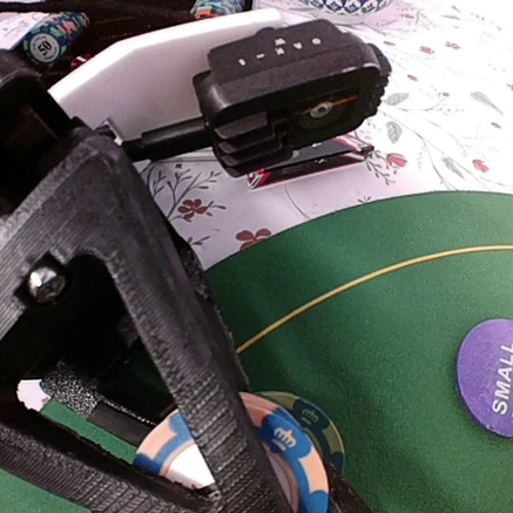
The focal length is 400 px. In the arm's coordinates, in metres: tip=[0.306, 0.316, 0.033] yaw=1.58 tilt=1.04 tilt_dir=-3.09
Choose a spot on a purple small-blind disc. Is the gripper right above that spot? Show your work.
Purple small-blind disc: pixel (506, 366)
Spot straight below the gripper: (230, 484)
Offset right in the image ≈ 0.102 m
Offset up in the image ≈ 0.031 m
Image right, in the arm's axes = (cos(yaw), sin(yaw)) = (cos(1.58), sin(1.58)) = (-0.009, 1.000)
Image up, in the arm's axes = (-sin(yaw), cos(yaw)) = (-1.000, -0.009)
Move = offset right × image right + offset up × image up = 0.102 × (-0.009, 1.000) + 0.031 × (-1.000, -0.009) = (-0.032, 0.102) m
Target = tip + move = (0.306, 0.316) + (-0.032, 0.102) = (0.274, 0.418) m
Distance to move = √((-0.032)² + 0.102²) = 0.107 m
Lined up (within 0.02 m)? 0.107 ≥ 0.02, so no
